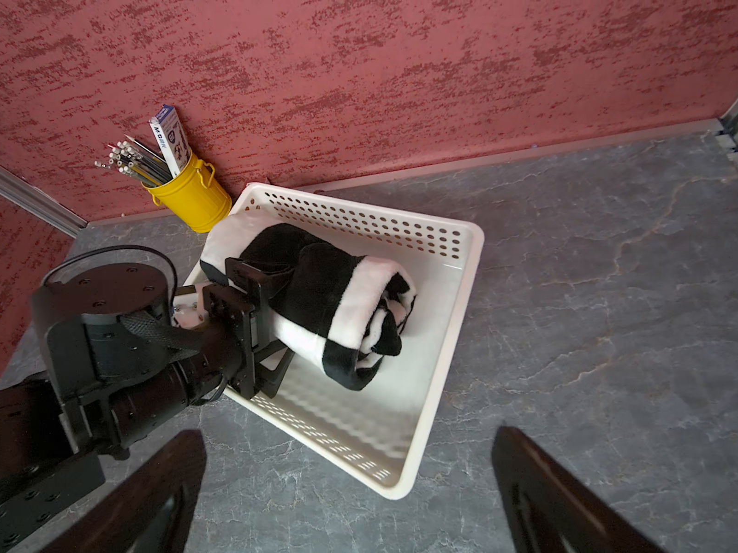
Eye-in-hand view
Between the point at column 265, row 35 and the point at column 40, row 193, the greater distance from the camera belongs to the point at column 40, row 193.
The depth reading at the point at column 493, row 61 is 38.7 cm.
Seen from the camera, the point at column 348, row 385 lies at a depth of 29.9 cm.
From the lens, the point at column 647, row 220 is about 38.8 cm away.
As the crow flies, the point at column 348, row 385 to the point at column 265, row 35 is 38.7 cm.
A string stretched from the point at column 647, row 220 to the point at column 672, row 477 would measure 25.0 cm.
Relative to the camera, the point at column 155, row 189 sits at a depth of 45.5 cm.
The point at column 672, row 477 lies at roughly 28.8 cm from the camera.
